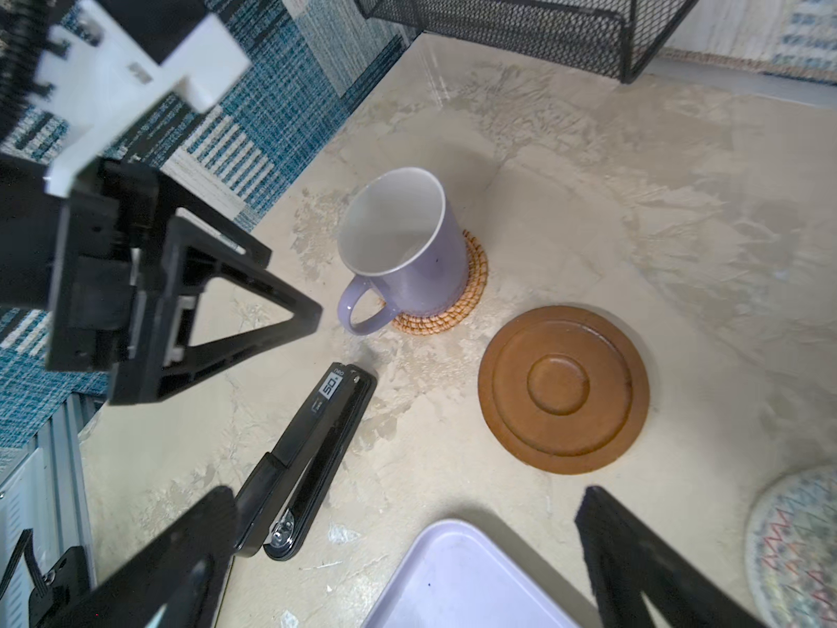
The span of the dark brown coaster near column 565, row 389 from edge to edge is 10.9 cm.
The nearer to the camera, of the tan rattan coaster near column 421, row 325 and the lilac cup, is the lilac cup.
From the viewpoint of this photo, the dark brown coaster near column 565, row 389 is 24.7 cm away.
